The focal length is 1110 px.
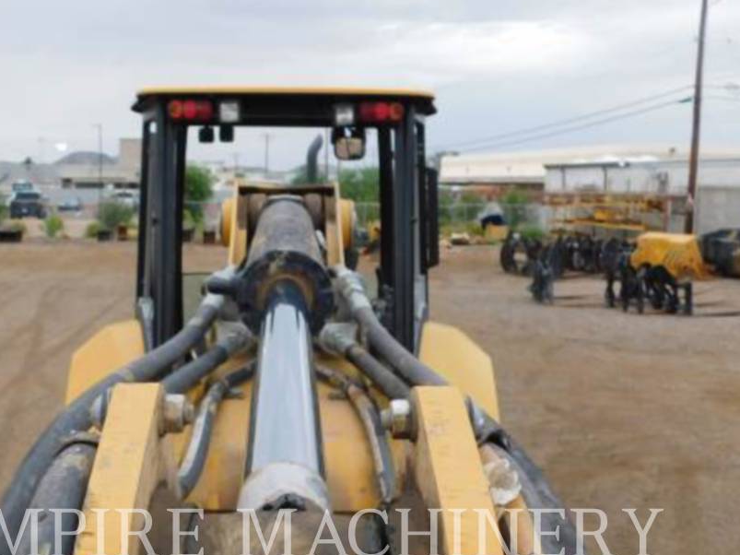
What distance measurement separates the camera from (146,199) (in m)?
4.70

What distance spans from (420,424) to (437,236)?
2505mm

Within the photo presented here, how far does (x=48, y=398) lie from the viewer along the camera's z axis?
929cm

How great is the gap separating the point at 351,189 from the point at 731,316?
24.5 metres

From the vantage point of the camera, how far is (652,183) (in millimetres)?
43467

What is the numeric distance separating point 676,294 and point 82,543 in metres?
15.8

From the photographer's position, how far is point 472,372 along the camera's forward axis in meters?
4.58

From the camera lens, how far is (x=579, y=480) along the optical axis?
7.00m

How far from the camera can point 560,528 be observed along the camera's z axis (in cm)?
225

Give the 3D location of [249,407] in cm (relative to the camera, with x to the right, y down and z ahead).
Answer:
(-39, 42, 359)

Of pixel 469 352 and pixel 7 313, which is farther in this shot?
pixel 7 313

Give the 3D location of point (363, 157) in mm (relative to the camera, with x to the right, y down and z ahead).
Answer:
(-30, -527, 4878)

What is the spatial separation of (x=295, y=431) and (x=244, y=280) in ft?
3.99

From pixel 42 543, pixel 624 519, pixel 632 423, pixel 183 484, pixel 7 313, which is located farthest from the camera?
pixel 7 313

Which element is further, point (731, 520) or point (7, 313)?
point (7, 313)

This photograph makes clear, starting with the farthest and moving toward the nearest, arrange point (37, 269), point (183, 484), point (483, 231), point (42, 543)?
1. point (483, 231)
2. point (37, 269)
3. point (183, 484)
4. point (42, 543)

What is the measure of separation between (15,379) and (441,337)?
648 cm

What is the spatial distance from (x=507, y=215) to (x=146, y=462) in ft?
120

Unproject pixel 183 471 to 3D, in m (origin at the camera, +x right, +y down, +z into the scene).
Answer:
(-0.50, 0.52, 2.95)

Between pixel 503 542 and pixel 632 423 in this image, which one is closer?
pixel 503 542

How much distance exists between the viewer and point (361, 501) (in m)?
3.07

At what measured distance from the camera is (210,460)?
326 cm

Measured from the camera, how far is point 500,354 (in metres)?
12.4
